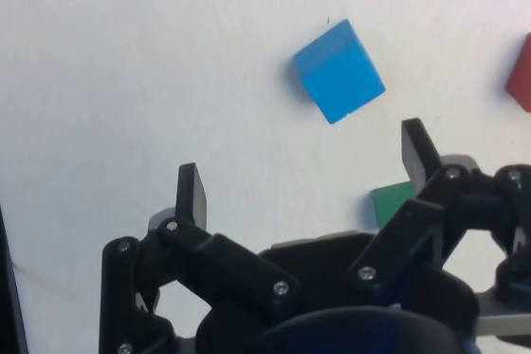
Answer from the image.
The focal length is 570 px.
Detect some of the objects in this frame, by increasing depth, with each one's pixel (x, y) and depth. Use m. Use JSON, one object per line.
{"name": "blue cube", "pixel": [335, 69], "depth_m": 0.435}
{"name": "green cube", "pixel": [387, 200], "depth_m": 0.544}

